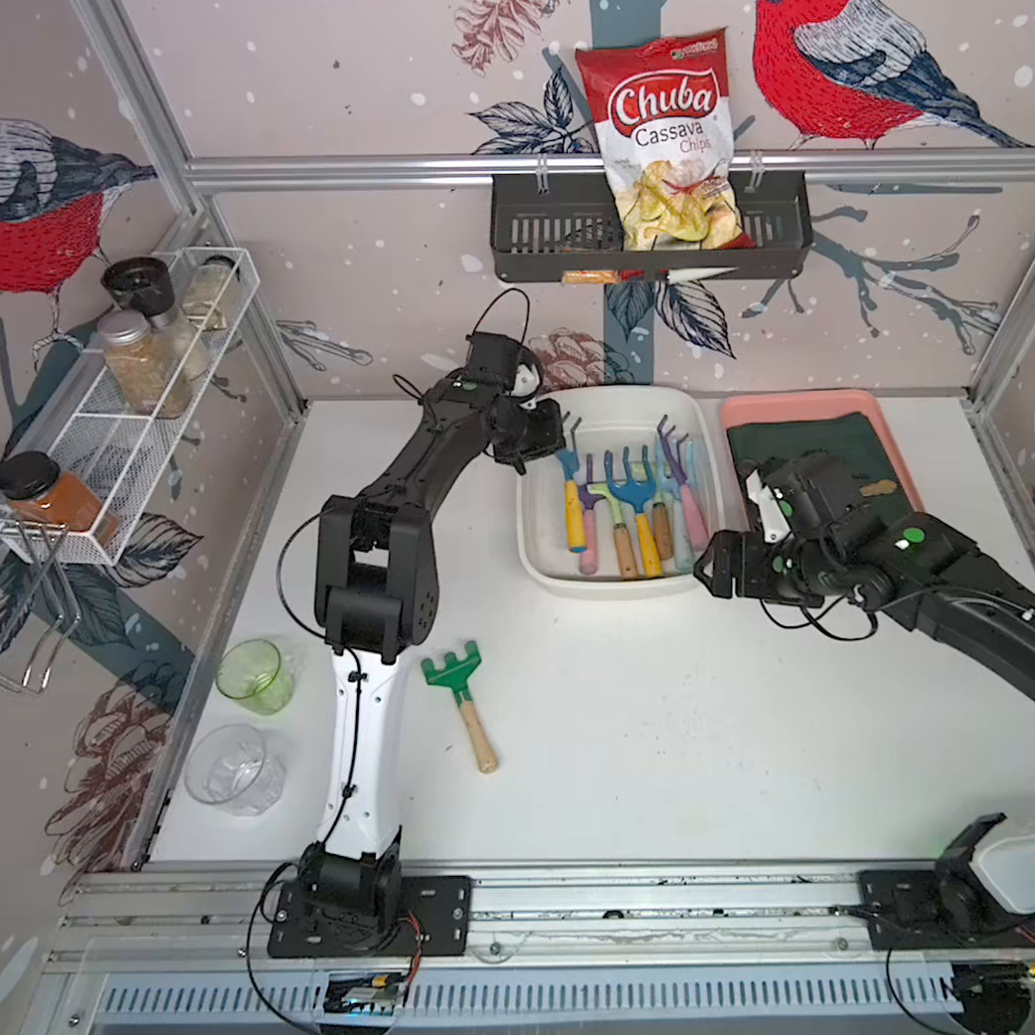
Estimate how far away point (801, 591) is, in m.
0.671
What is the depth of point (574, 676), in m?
0.913
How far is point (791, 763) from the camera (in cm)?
85.0
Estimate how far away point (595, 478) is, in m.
1.117
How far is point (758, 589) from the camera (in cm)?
70.1
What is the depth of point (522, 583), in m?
0.945
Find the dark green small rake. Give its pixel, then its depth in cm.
(455, 672), 92.1 cm
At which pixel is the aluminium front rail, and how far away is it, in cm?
(682, 914), 76.0 cm
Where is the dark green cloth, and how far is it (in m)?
(820, 448), 1.150 m
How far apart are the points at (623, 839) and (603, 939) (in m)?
0.099
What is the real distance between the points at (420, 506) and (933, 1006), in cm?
69.0
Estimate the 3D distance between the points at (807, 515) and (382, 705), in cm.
40.6
